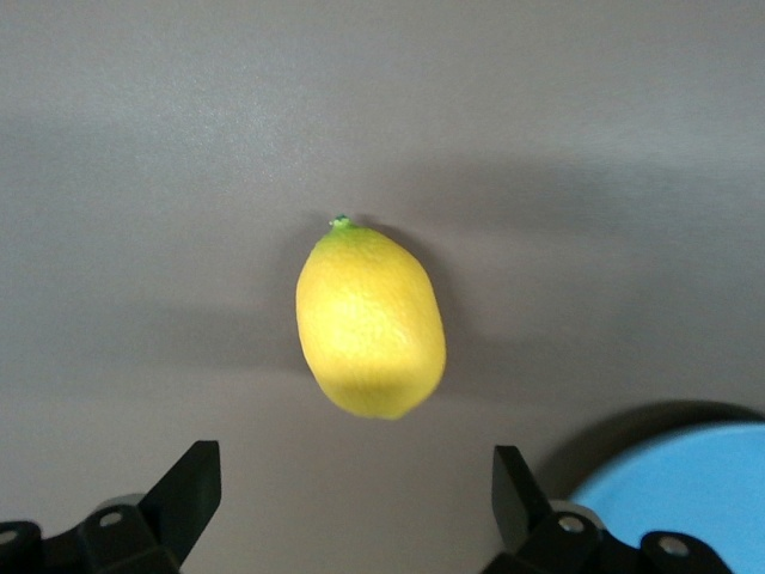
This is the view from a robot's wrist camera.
Prompt: How much should the claw move across and up or down to aim at the lemon at (372, 324), in m? Answer in a sentence.
Response: Jog 0.00 m right and 0.05 m up.

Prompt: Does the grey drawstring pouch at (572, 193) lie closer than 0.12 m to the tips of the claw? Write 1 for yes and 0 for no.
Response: I don't see a grey drawstring pouch.

